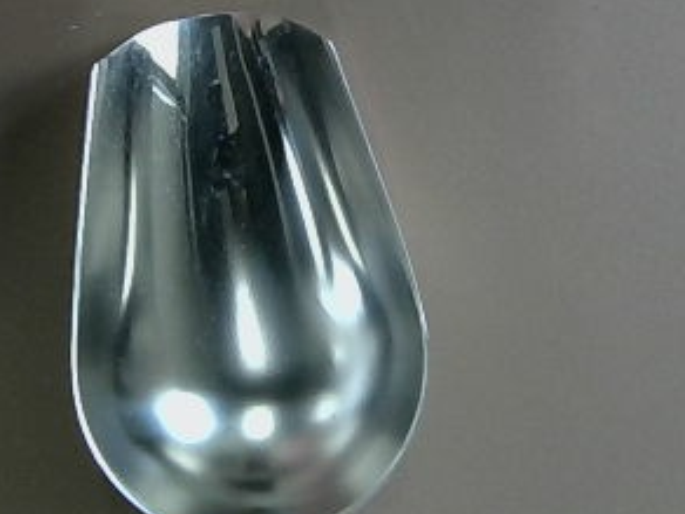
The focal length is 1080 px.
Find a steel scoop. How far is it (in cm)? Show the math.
Pixel: (247, 306)
Opposite edges: (71, 342), (422, 362)
Apparent size = √((422 − 71)² + (362 − 342)²) = 352 px
Actual size ≈ 9.9 cm
Depth = focal length × actual size / apparent size = 1080 × 9.9 / 352 = 30.4 cm
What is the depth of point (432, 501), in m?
0.349
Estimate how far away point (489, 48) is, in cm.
34.1
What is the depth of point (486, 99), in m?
0.342
